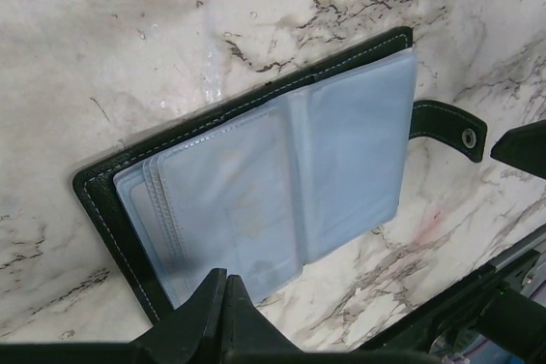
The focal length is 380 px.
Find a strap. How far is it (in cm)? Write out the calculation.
Location: (437, 120)
Opposite edges: (443, 142), (456, 107)
Apparent span = √((456 − 443)² + (142 − 107)²) = 37 px
Physical span ≈ 1.8 cm
Distance from the camera = focal length × physical span ÷ apparent span = 380 × 1.8 ÷ 37 = 18.5 cm
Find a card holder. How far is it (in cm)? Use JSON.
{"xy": [263, 183], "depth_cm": 15.8}
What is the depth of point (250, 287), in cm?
18.6
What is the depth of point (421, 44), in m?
0.183
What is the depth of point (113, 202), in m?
0.130
